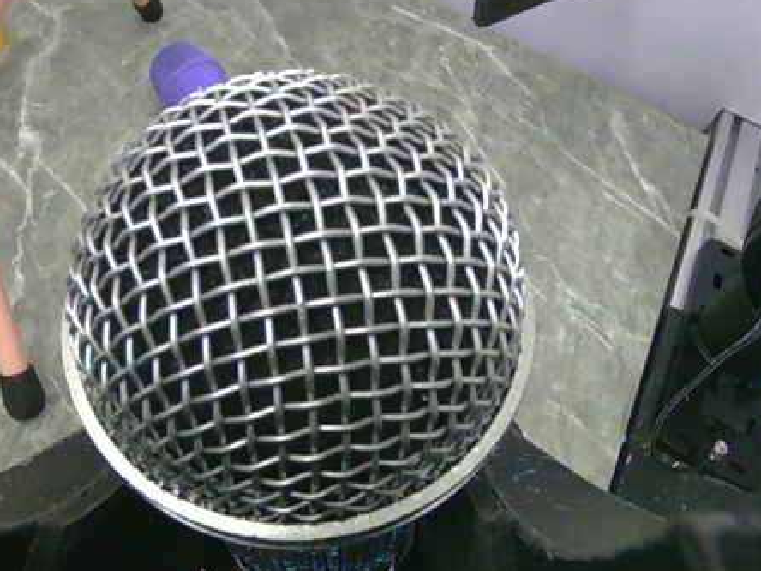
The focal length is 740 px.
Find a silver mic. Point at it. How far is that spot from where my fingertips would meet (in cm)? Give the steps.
Where the fingertips would meet: pixel (322, 369), depth ≈ 14.9 cm
Silver mic: pixel (297, 350), depth ≈ 7.4 cm
Forward = object depth − fingertip depth = 7.4 − 14.9 = -7.5 cm
Right of the fingertips ≈ 0.1 cm
Down from the fingertips ≈ -1.1 cm
Distance = √(forward² + right² + down²) = √((-7.5)² + 0.1² + (-1.1)²) = 7.6 cm
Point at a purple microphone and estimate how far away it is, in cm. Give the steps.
Position in the image: (185, 71)
Edges: (153, 83), (211, 56)
Apparent size = √((211 − 153)² + (83 − 56)²) = 64 px
Real size ≈ 4.3 cm
Distance = focal length × real size / apparent size = 740 × 4.3 / 64 = 49.7 cm
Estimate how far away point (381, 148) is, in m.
0.08
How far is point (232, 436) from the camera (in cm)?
7.6
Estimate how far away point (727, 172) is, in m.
0.64
